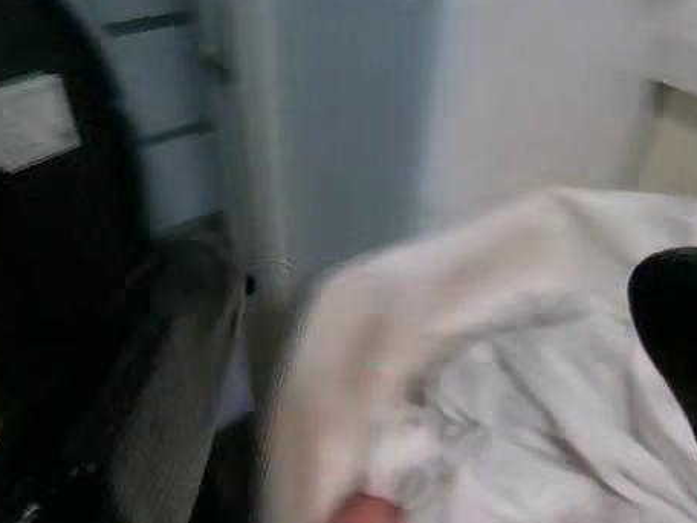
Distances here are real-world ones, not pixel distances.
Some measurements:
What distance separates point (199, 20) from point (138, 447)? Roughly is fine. 33 cm
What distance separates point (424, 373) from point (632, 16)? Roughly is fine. 24 cm
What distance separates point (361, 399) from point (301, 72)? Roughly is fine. 17 cm
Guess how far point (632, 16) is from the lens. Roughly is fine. 34 cm
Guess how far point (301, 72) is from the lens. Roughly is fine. 32 cm
